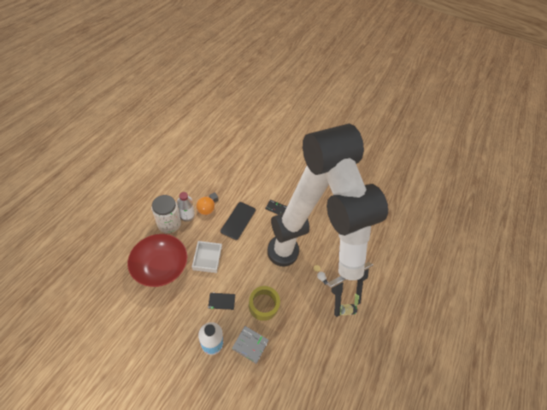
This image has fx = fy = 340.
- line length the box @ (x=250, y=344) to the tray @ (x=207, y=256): 0.34 m.
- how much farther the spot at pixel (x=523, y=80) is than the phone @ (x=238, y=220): 0.75 m.
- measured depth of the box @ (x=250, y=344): 1.05 m.
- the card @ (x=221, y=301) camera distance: 1.14 m.
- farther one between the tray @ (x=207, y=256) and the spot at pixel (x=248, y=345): The tray @ (x=207, y=256).
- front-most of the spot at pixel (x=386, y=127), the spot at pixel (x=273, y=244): The spot at pixel (x=273, y=244).
